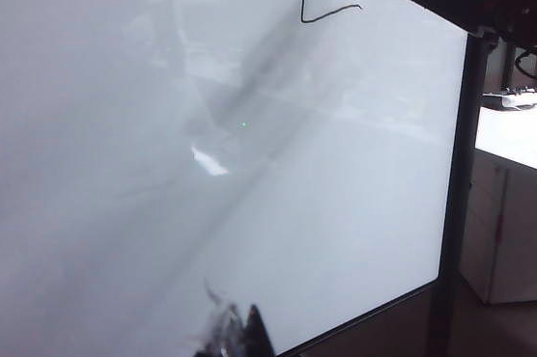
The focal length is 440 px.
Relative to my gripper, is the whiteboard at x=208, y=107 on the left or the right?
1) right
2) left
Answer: 2
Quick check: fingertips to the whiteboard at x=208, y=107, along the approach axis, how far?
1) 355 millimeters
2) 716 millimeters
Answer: 1
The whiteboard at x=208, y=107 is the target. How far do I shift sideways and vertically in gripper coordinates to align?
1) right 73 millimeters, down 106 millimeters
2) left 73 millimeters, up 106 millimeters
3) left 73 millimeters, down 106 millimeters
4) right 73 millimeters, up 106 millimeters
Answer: 3
